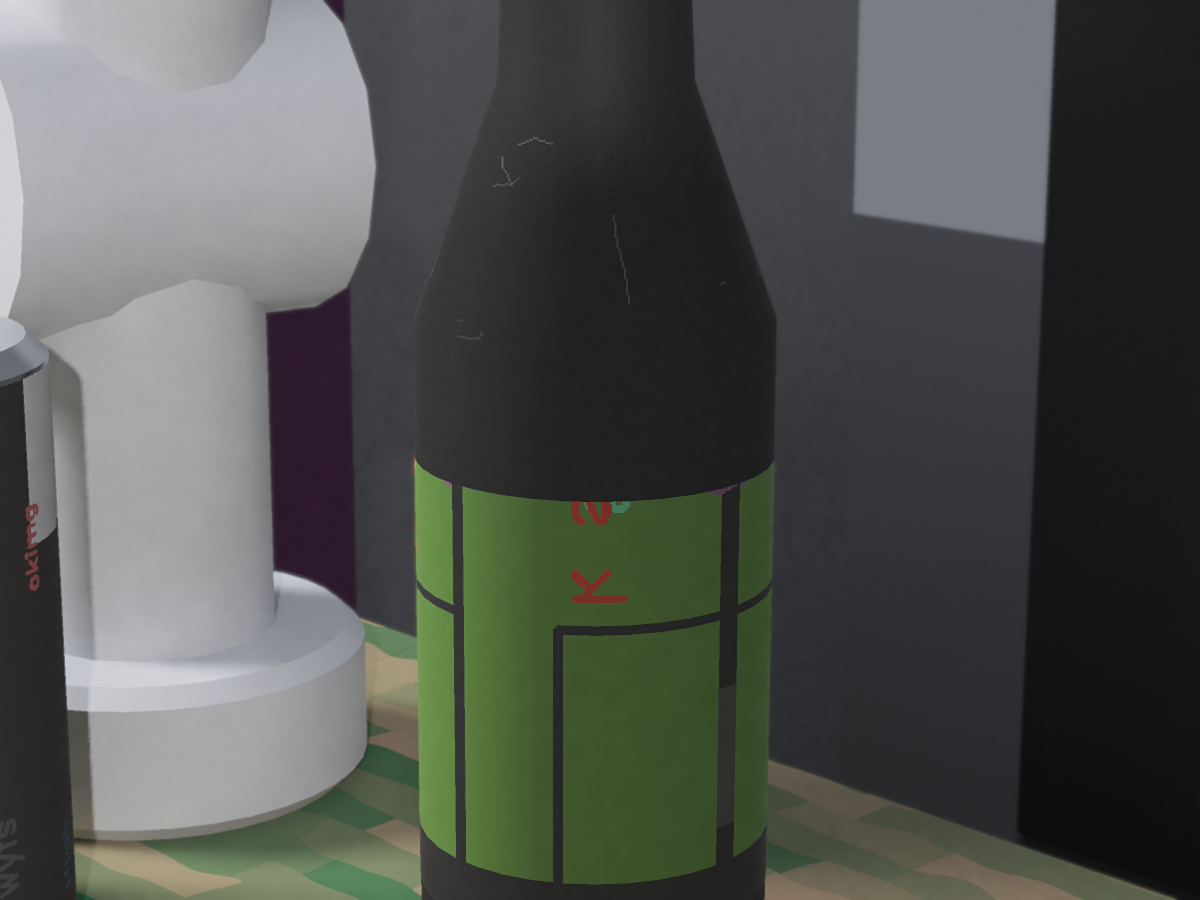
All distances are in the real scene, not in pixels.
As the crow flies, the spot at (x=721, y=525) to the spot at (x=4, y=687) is 14.9 cm.
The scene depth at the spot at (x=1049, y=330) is 249.5 cm.
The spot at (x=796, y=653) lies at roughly 211.3 cm from the camera.
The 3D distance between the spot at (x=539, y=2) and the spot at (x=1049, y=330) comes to 212.3 cm.
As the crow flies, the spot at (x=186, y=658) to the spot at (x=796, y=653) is 154.9 cm.
